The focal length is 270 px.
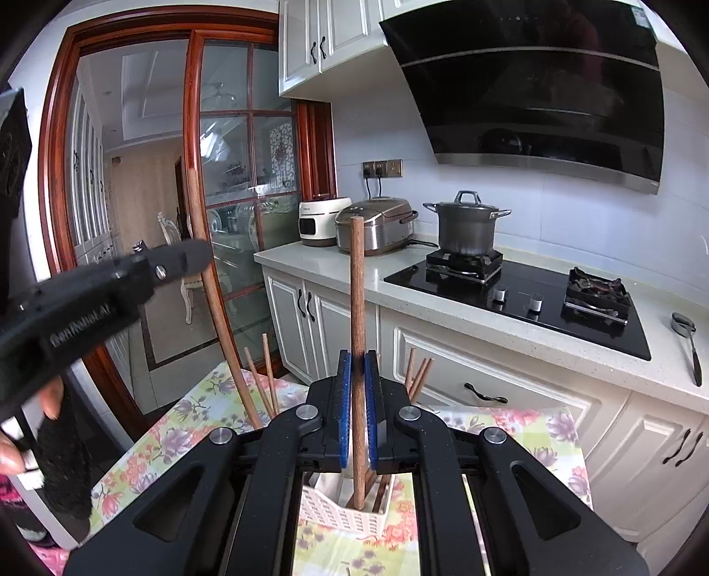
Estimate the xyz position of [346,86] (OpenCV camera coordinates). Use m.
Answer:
(-0.049, -1.046, 1.099)

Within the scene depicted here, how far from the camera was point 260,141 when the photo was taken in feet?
4.271

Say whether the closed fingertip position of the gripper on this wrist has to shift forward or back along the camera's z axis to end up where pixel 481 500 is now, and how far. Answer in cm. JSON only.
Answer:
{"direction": "back", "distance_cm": 7.5}

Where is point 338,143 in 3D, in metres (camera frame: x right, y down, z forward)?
(-0.108, -0.894, 1.463)

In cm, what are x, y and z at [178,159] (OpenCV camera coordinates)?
(-349.4, -262.5, 406.9)

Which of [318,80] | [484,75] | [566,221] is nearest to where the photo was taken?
[484,75]

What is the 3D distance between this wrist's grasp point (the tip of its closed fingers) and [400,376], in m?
0.776

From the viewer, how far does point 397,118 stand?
44.88 inches

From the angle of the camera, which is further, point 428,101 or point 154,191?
point 154,191

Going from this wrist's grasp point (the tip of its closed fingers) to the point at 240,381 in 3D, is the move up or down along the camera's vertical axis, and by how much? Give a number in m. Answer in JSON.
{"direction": "down", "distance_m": 0.030}

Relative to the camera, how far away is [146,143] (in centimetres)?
331.3

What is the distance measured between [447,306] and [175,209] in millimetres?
5852

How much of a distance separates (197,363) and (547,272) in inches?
88.48

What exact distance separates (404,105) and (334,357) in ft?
3.980

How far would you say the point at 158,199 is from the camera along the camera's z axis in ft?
13.543

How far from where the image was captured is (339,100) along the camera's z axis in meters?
1.330

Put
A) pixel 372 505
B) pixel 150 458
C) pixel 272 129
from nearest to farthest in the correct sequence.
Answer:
pixel 372 505, pixel 150 458, pixel 272 129

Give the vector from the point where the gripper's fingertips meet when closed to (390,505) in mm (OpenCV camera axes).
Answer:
(47, 264, 170)

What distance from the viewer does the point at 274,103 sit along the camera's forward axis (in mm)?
1264

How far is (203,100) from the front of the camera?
0.977m

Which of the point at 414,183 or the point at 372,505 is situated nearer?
the point at 372,505

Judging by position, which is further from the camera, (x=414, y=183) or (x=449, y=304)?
(x=414, y=183)

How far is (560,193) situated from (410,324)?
76.7 centimetres

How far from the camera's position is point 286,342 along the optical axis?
1.416m

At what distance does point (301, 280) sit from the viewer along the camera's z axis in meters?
1.087

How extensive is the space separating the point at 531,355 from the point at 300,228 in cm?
114.1

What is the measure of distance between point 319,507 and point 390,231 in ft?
3.266
